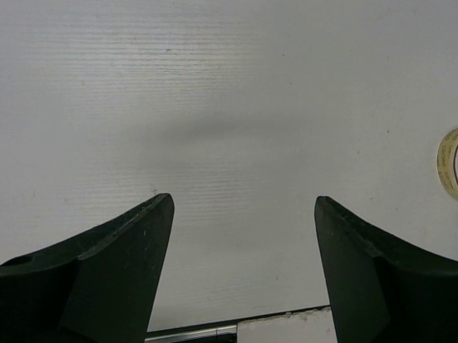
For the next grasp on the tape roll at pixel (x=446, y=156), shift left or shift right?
right
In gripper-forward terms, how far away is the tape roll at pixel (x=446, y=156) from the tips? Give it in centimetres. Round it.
15
